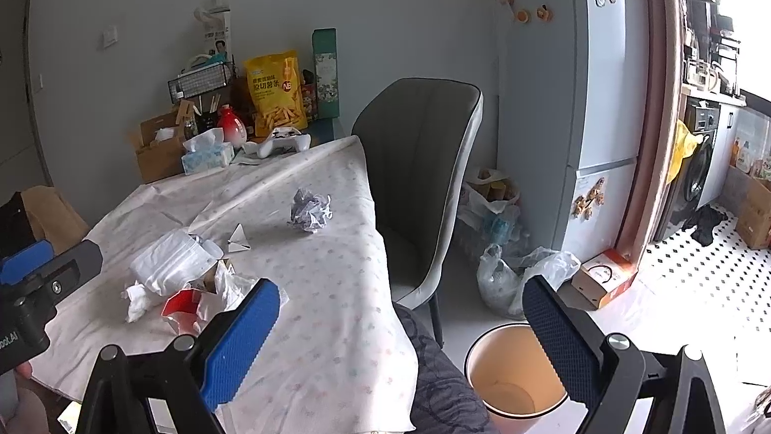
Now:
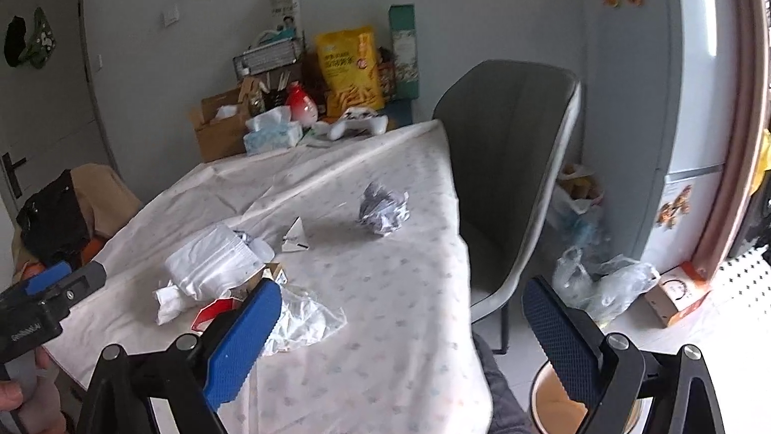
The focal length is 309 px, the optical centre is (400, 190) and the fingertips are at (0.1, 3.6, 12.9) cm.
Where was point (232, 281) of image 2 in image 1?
[191, 276]
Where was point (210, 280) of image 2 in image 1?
[172, 276]
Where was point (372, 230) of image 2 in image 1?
[302, 228]
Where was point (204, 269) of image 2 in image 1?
[166, 268]
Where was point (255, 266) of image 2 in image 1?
[209, 262]
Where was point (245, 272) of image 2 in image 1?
[200, 267]
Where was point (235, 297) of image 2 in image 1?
[195, 288]
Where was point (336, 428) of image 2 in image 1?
[290, 382]
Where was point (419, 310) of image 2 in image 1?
[346, 286]
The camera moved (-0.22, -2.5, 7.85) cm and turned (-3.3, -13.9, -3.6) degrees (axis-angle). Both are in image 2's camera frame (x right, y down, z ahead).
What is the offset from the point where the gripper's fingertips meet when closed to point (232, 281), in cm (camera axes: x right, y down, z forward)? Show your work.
Same point in image 1: (191, 276)
Lens distortion: too large to triangulate
Estimated depth ≈ 28.2 cm
Right of the camera ≈ -17.8 cm
Down from the camera ≈ 9.7 cm
From the fingertips = (right, down, depth) − fingertips = (-17.8, 9.7, 28.2) − (0.1, 3.6, 12.9) = (-17.9, 6.1, 15.3) cm
If I closed now, would that point be between the fingertips? no
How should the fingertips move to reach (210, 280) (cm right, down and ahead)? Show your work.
Same point in image 1: (172, 276)
Lens distortion: too large to triangulate
Estimated depth ≈ 27.4 cm
Right of the camera ≈ -20.3 cm
Down from the camera ≈ 9.6 cm
From the fingertips = (right, down, depth) − fingertips = (-20.3, 9.6, 27.4) − (0.1, 3.6, 12.9) = (-20.4, 6.0, 14.5) cm
If I closed now, would that point be between the fingertips? no
